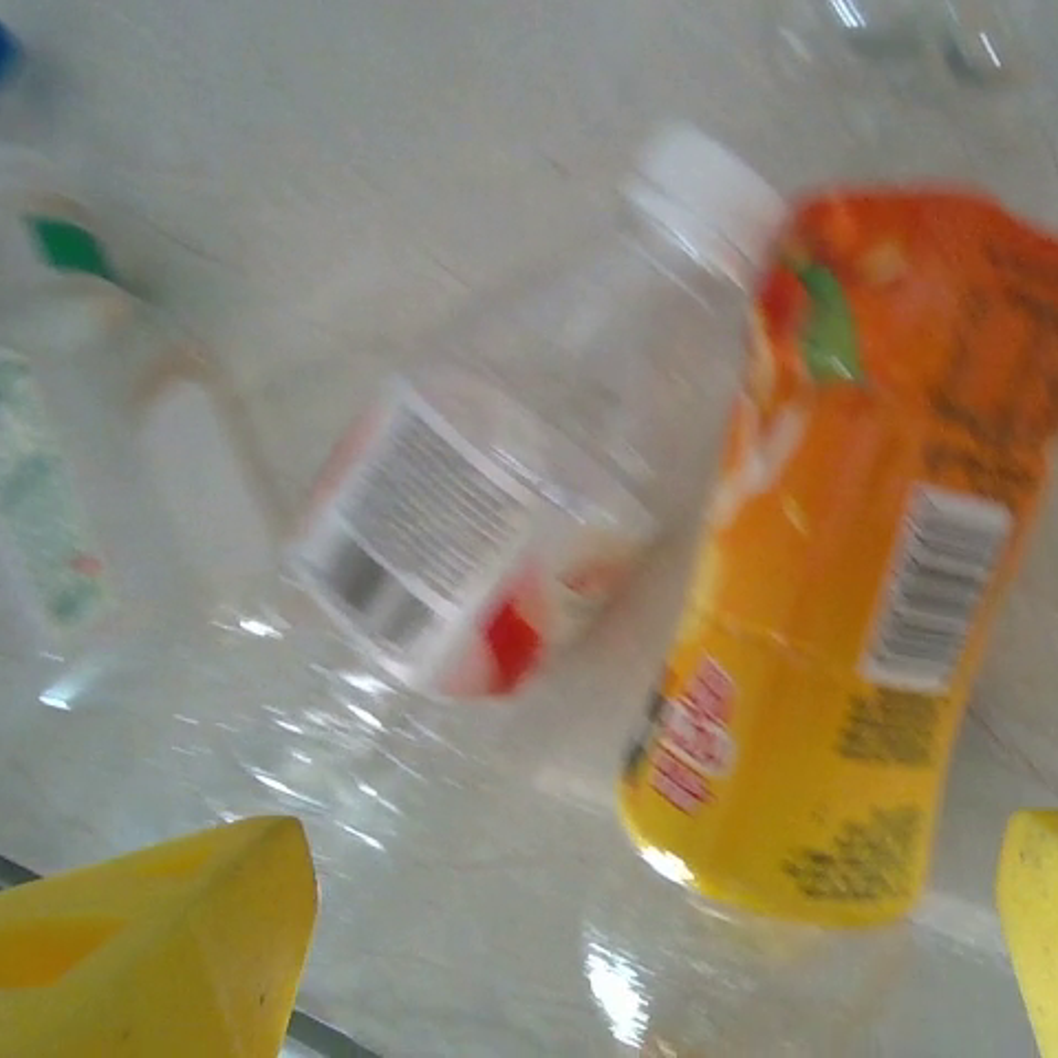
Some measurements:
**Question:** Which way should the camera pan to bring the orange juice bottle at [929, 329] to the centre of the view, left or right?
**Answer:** Right

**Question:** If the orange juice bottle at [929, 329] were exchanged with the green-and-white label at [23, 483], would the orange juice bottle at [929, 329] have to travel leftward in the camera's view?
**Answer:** Yes

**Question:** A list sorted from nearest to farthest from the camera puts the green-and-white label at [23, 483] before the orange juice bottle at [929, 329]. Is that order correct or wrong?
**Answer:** Wrong

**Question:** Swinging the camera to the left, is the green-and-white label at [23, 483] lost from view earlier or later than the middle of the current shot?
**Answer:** Later

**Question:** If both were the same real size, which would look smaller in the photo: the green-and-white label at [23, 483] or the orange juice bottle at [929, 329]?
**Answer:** The green-and-white label

